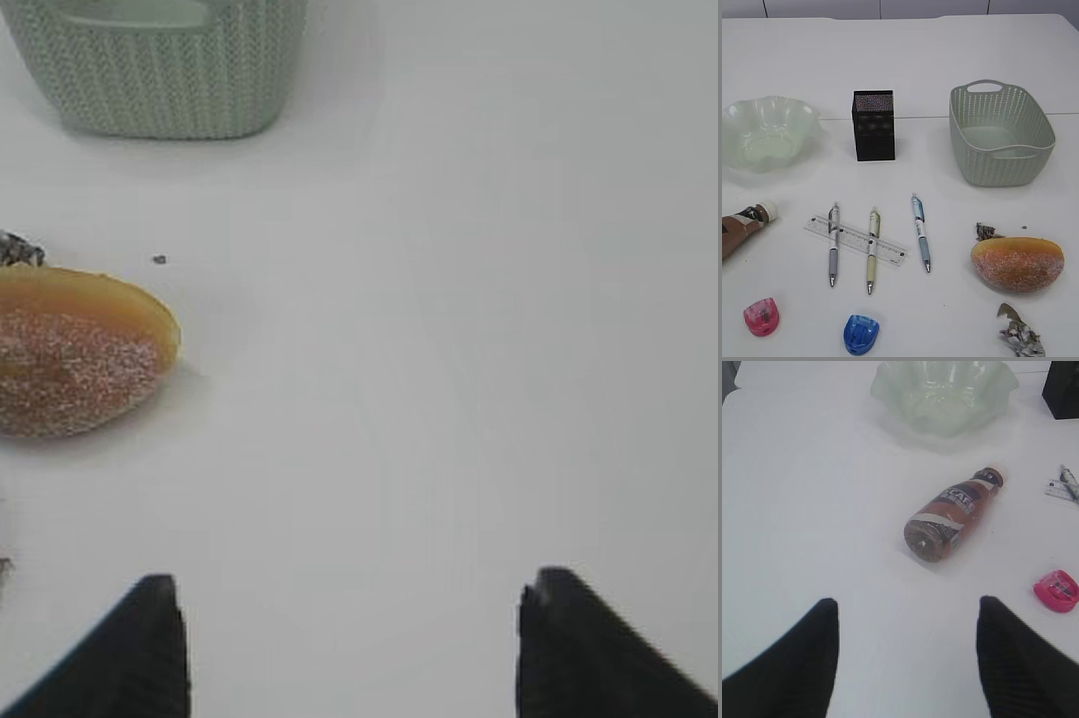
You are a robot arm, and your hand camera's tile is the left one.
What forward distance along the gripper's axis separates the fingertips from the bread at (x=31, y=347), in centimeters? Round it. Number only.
23
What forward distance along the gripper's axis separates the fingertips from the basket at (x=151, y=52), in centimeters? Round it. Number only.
38
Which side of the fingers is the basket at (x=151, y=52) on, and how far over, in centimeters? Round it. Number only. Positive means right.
-9
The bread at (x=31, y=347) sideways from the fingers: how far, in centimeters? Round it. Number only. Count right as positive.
-11
